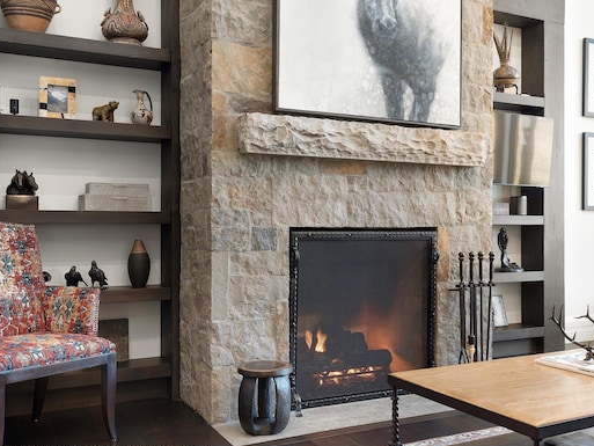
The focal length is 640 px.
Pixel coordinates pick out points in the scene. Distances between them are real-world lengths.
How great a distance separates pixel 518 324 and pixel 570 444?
2670 millimetres

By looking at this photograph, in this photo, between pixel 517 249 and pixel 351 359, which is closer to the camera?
pixel 351 359

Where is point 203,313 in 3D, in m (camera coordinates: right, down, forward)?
(-0.49, 0.47, 3.34)

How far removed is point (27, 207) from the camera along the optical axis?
340 cm

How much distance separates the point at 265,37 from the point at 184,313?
62.1 inches

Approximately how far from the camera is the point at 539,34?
15.9ft

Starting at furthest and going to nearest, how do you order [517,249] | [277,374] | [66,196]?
1. [517,249]
2. [66,196]
3. [277,374]

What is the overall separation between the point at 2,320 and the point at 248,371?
1180 mm

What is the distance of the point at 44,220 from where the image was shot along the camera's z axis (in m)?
3.37

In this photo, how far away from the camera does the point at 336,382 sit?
3.60 meters

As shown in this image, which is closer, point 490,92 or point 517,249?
point 490,92

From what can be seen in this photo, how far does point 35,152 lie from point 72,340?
48.1 inches

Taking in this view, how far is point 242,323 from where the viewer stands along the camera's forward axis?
331 centimetres

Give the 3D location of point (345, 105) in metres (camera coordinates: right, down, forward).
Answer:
(0.27, -0.64, 3.50)

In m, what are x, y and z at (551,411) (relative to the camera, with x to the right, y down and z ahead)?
(0.76, 0.57, 1.87)

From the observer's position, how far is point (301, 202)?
345 centimetres

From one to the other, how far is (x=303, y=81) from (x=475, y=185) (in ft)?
4.40

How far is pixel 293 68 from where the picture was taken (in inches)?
133

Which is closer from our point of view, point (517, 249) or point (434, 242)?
point (434, 242)

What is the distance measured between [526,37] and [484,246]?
1959 millimetres

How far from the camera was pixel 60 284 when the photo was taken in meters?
3.64

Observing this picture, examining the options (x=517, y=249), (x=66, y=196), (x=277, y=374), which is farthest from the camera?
(x=517, y=249)

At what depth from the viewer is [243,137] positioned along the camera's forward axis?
3.19m
